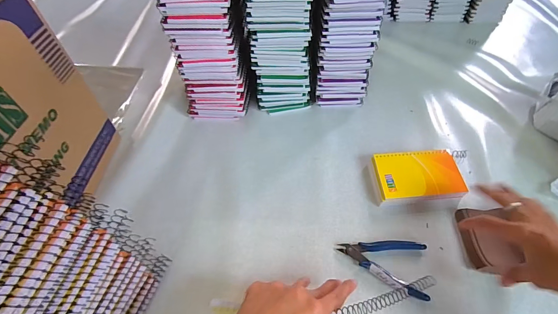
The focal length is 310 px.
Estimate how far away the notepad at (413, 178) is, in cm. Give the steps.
Edge pixels: (375, 178), (460, 172)
Physical span parallel to the image plane ≈ 13.7 cm
Span in pixels = √((460 - 375)² + (178 - 172)²) = 85 px
Depth = focal length · physical span / span in pixels = 310 · 13.7 / 85 = 50.0 cm
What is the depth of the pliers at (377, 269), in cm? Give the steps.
Edge pixels: (340, 244), (426, 301)
Physical span parallel to the image plane ≈ 13.6 cm
Span in pixels = √((426 - 340)² + (301 - 244)²) = 103 px
Depth = focal length · physical span / span in pixels = 310 · 13.6 / 103 = 40.9 cm
